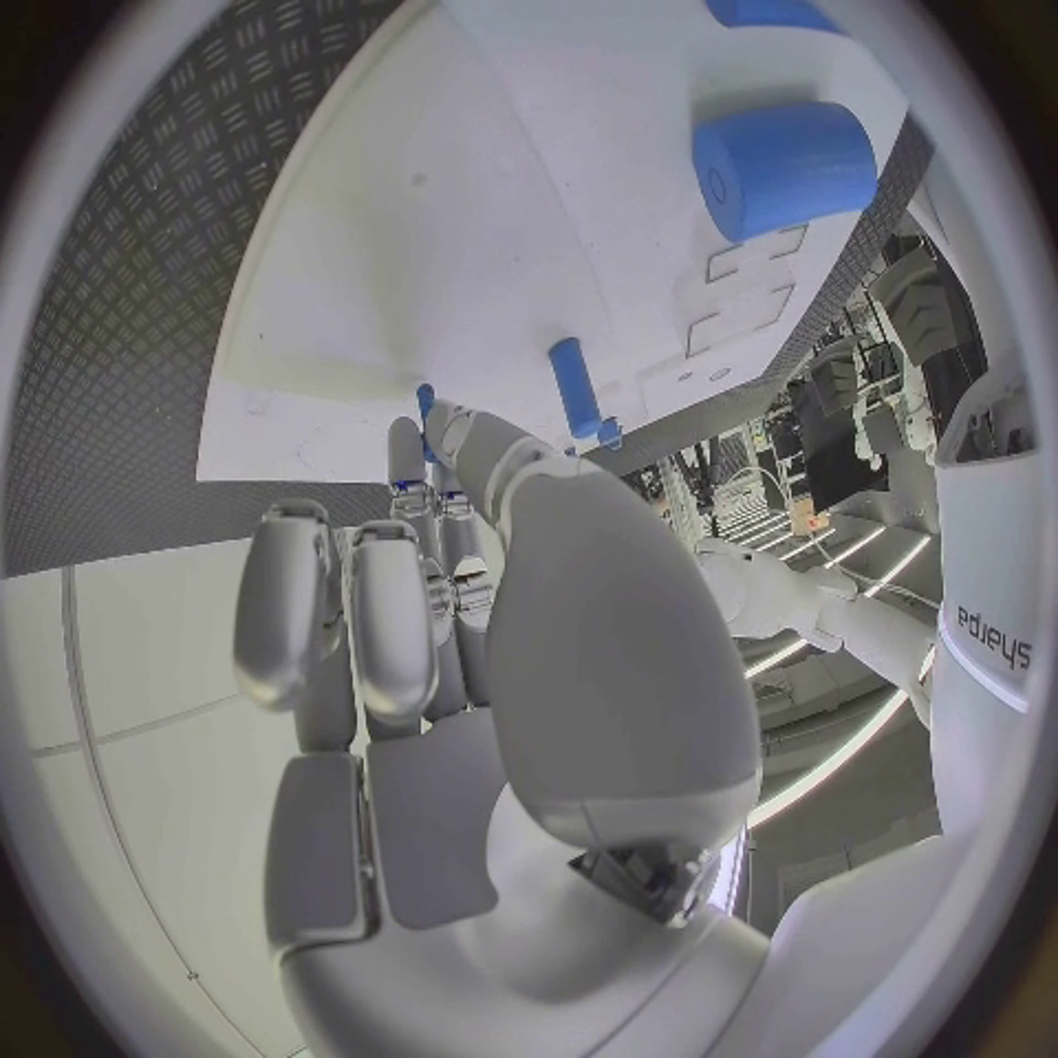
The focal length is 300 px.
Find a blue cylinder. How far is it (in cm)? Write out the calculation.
Pixel: (571, 373)
Edge pixels: (562, 339), (588, 435)
Size in pixels = sqrt((588 - 562)^2 + (435 - 339)^2) = 99 px
Physical size ≈ 4.4 cm
Depth = focal length * physical size / size in pixels = 300 * 4.4 / 99 = 13.3 cm
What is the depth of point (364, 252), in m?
0.07
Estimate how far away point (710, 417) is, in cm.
41.2
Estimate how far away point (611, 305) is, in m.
0.12
